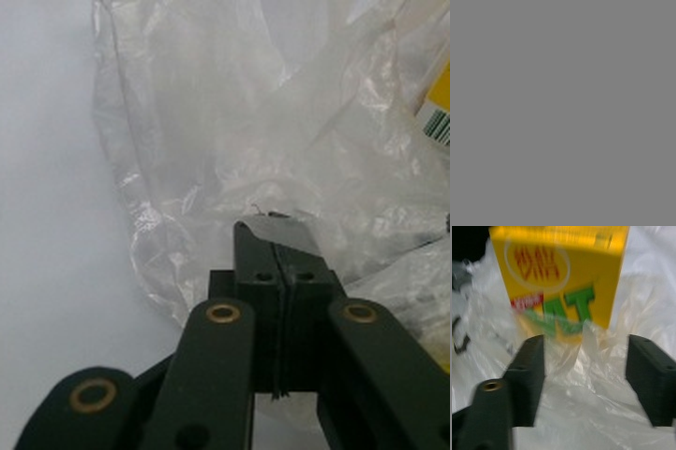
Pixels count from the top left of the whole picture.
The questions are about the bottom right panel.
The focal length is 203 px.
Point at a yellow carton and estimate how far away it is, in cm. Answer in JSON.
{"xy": [560, 273], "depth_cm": 10.3}
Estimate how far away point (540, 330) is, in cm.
14.2
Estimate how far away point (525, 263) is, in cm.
10.3
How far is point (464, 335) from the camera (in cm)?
18.0
